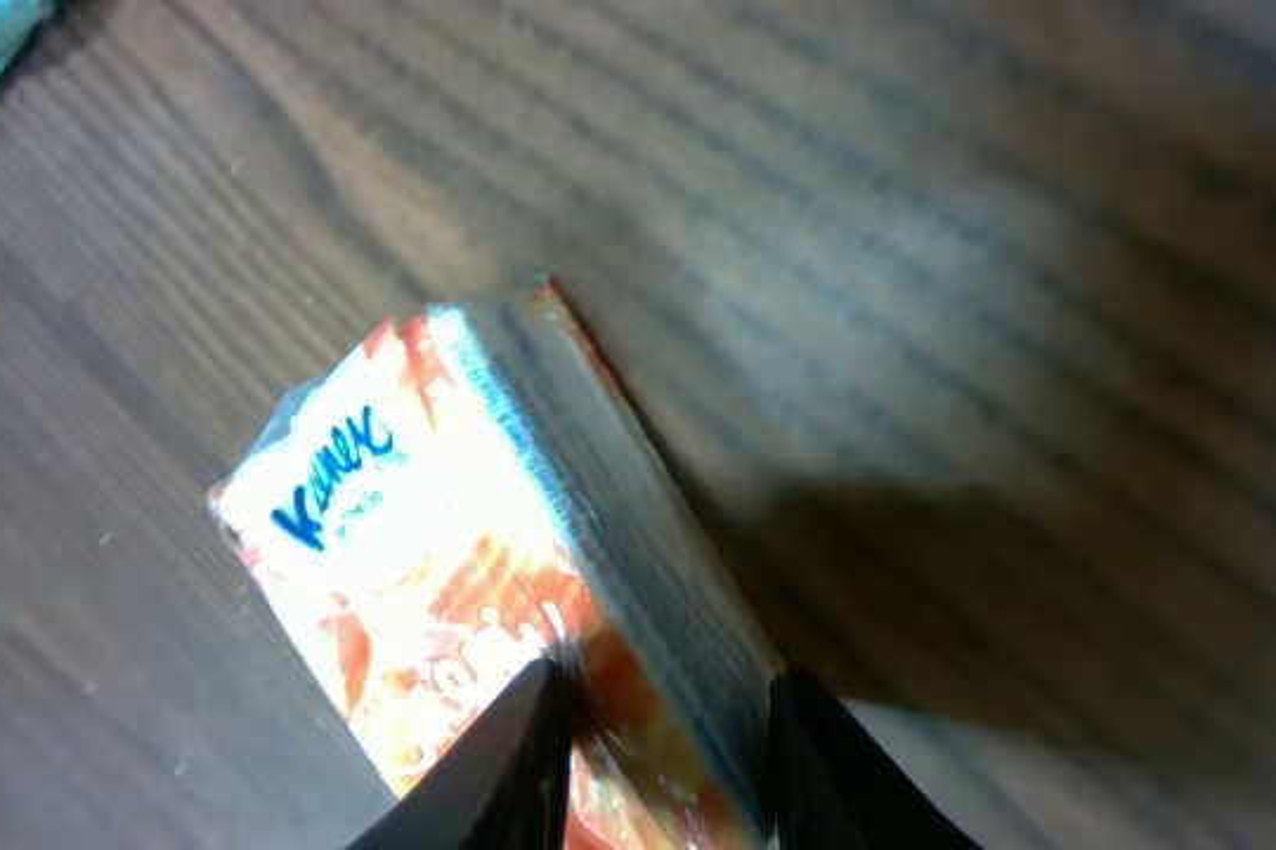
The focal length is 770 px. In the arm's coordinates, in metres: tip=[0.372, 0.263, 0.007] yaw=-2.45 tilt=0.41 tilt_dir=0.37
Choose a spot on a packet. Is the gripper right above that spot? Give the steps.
Packet: at (461, 532)
Spot straight below the gripper: (677, 702)
Error right in the picture: about -0.024 m
Error up in the picture: about 0.021 m
Picture right, in the arm's axes = (cos(yaw), sin(yaw)) = (cos(-2.45), sin(-2.45)) = (-0.770, -0.638)
Picture up, in the arm's axes = (-sin(yaw), cos(yaw)) = (0.638, -0.770)
Move = error right * picture right + error up * picture up = -0.024 * (-0.770, -0.638) + 0.021 * (0.638, -0.770) = (0.032, -0.001) m
Target = tip + move = (0.372, 0.263) + (0.032, -0.001) = (0.404, 0.262) m
Length of the move = sqrt(0.032^2 + (-0.001)^2) = 0.032 m
Lined up (within 0.02 m)? 0.032 >= 0.02, so no
